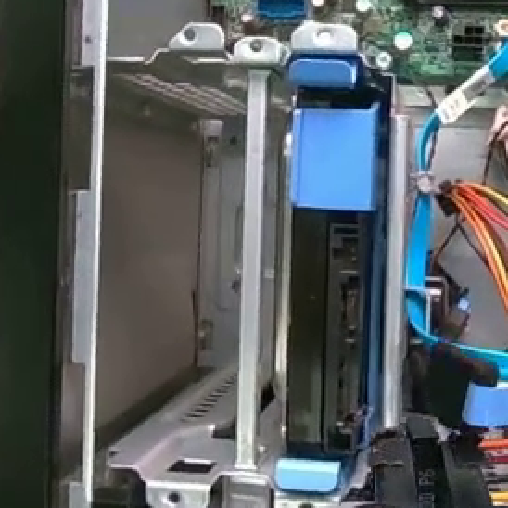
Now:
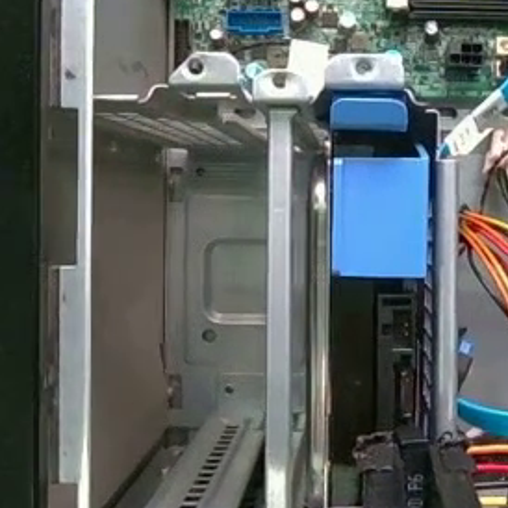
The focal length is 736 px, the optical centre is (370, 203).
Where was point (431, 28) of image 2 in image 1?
[437, 12]
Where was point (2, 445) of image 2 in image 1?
[28, 327]
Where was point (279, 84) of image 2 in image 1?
[255, 48]
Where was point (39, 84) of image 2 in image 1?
[64, 47]
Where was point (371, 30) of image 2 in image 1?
[386, 14]
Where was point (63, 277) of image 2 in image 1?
[80, 199]
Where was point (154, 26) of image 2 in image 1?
[194, 11]
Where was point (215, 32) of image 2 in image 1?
[246, 16]
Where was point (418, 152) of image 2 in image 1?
[369, 106]
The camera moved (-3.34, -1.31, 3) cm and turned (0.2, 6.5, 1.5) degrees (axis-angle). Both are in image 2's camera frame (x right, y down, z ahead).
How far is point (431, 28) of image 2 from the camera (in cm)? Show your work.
Same point in image 1: (437, 12)
Lens distortion: small
With the camera's turn undone = (437, 12) rotated by (-0.2, -6.5, -1.5) degrees = (348, 15)
Shift in x = 348 - 431 = -83 px
Pixels from centre = 348 - 370 = -22 px
Depth = (focal length * move right - pixels from centre * move ahead) / shift = (736 * (-3.34) - (-22) * 3) / (-83) = (-2458.24 - (-66)) / (-83) = -2392.24 / (-83) = 28.8 cm
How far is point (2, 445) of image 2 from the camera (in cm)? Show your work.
Same point in image 1: (28, 327)
Lens distortion: small
With the camera's turn undone = (28, 327) rotated by (-0.2, -6.5, -1.5) degrees = (-76, 348)
Shift in y = 348 - 445 = -97 px
Pixels from centre = 348 - 203 = 145 px
Depth = (focal length * move down - pixels from centre * move ahead) / shift = (736 * (-1.31) - 145 * 3) / (-97) = (-964.16 - 435) / (-97) = -1399.16 / (-97) = 14.4 cm
